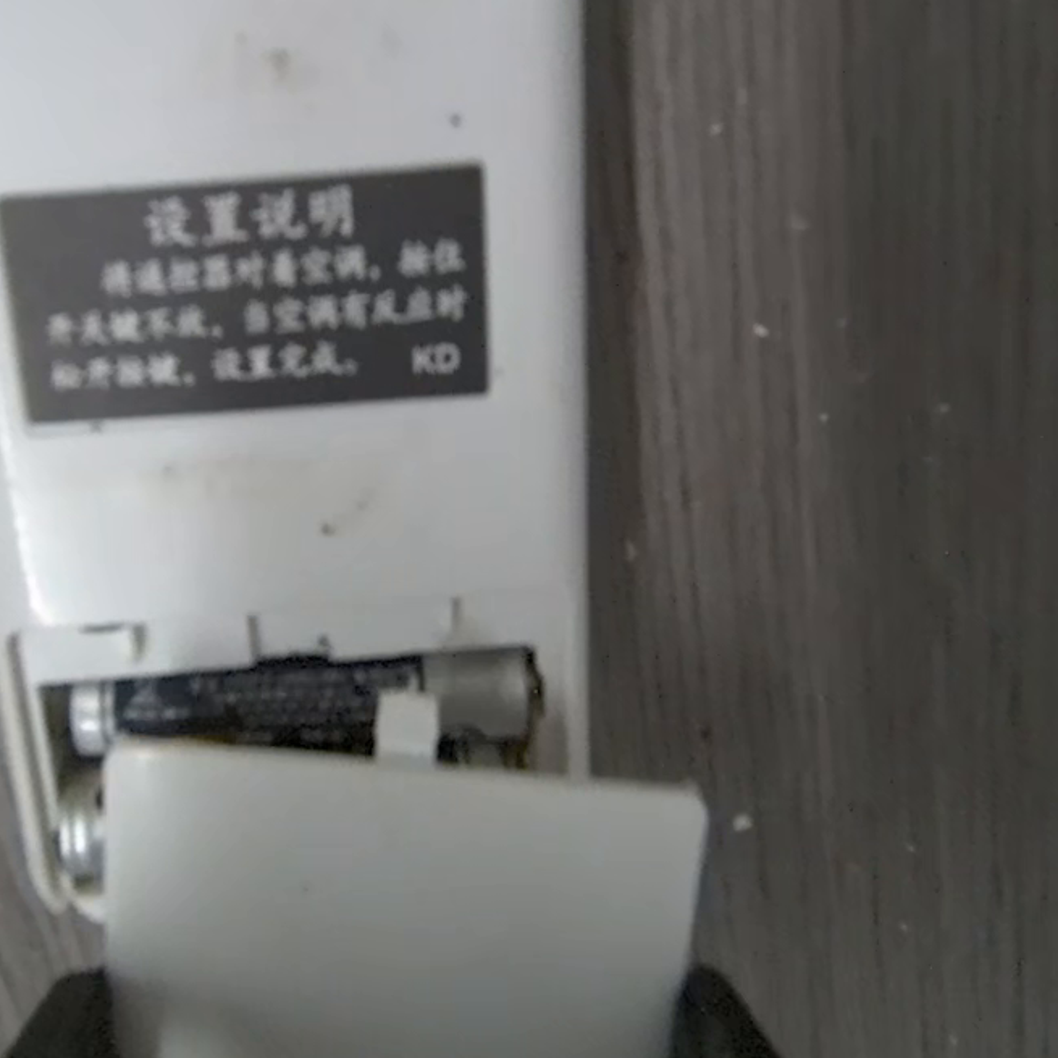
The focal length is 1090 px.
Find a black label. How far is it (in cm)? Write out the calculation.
Location: (239, 296)
Edge pixels: (9, 313), (485, 279)
Apparent span = √((485 − 9)² + (313 − 279)²) = 477 px
True span ≈ 3.7 cm
Distance = focal length × true span / apparent span = 1090 × 3.7 / 477 = 8.5 cm
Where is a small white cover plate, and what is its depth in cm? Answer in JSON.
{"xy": [401, 939], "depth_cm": 8.6}
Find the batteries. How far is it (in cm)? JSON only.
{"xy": [299, 713], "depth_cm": 9.5}
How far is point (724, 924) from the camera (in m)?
0.13
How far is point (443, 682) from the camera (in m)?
0.10
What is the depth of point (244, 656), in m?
0.09
